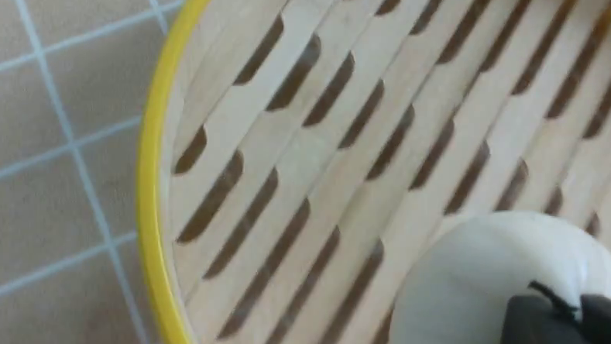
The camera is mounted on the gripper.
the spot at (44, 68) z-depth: 27.2 cm.
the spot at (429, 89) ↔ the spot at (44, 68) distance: 14.8 cm.
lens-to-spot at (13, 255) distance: 25.0 cm.
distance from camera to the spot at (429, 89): 25.2 cm.
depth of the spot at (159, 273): 18.7 cm.
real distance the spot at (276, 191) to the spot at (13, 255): 10.0 cm.
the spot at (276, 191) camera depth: 23.5 cm.
